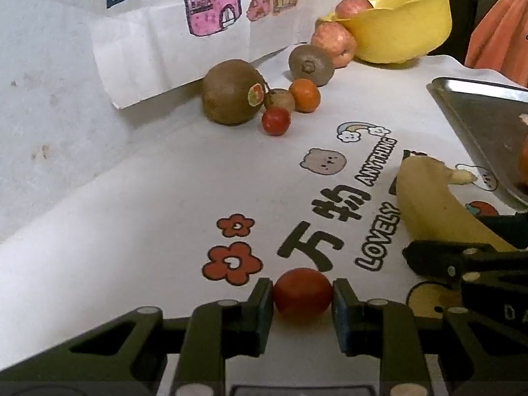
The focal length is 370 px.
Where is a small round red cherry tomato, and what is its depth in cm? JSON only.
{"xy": [302, 291], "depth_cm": 14.4}
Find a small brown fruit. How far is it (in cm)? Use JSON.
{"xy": [308, 62], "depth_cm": 39.7}
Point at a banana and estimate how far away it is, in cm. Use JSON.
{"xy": [431, 213], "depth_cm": 19.1}
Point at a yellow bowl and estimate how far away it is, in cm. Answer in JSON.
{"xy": [409, 19], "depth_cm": 43.3}
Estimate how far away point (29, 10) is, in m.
0.148
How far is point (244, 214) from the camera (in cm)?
22.4
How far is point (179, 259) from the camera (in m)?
0.188
